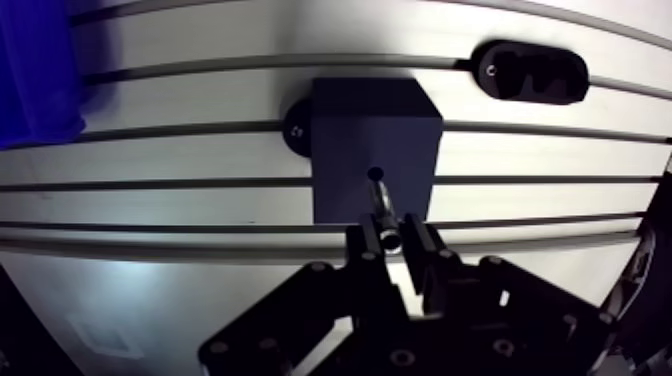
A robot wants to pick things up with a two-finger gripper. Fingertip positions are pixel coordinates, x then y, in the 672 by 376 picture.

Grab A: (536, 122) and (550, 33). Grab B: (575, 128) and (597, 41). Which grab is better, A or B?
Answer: A

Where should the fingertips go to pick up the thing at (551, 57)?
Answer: [[528, 113], [541, 41]]

